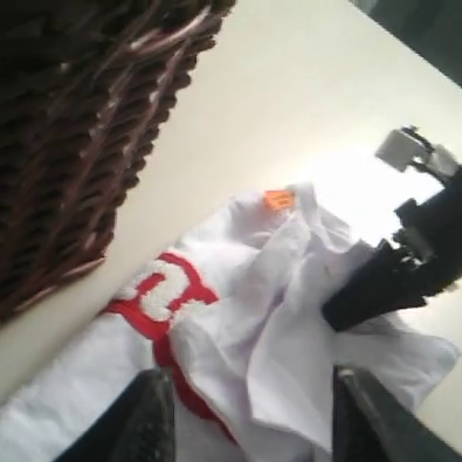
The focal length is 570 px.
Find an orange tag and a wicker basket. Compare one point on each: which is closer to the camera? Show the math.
Orange tag: at (280, 199), depth ≈ 45.6 cm
Wicker basket: at (20, 111), depth ≈ 19.8 cm
Compare the depths: 19.8 < 45.6
Answer: wicker basket
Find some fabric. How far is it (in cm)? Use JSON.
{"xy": [222, 309], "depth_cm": 36.7}
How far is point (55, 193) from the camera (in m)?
0.27
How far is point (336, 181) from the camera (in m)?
0.57
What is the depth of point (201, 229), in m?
0.41
